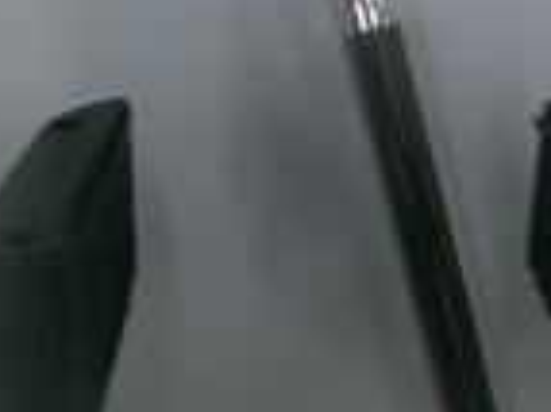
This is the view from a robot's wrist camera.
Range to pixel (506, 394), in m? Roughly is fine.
Approximately 0.13 meters
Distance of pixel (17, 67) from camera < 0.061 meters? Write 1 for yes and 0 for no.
0
